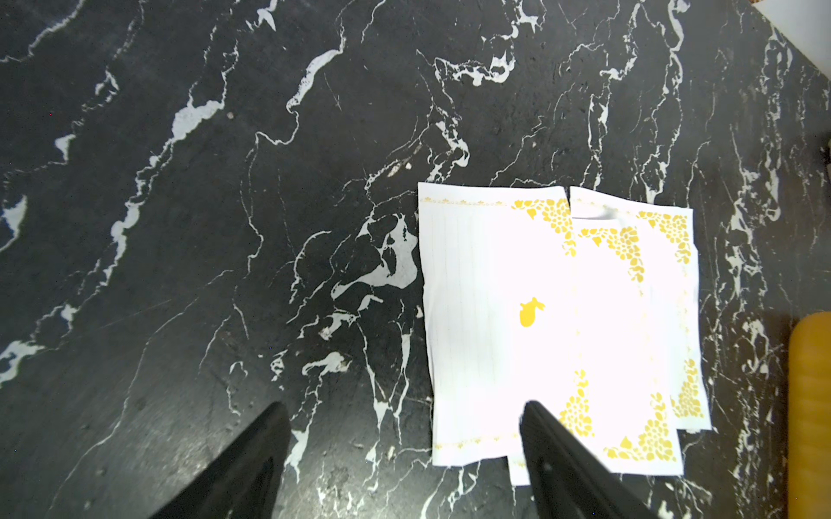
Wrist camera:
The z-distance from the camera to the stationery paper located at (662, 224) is 21.3 centimeters.
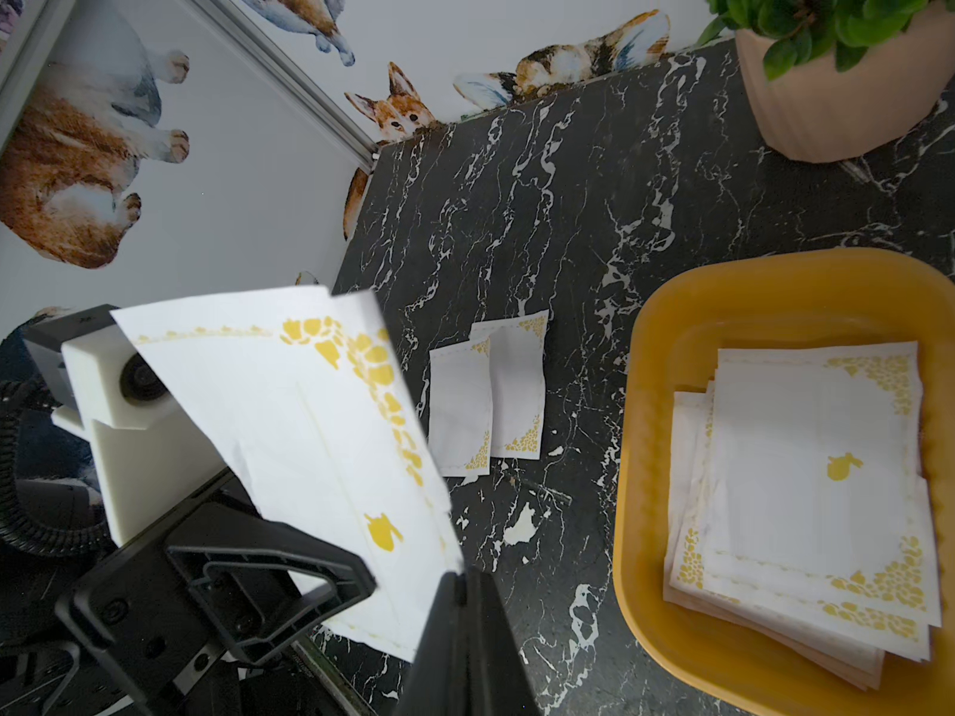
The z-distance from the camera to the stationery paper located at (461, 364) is 46.6 centimeters.
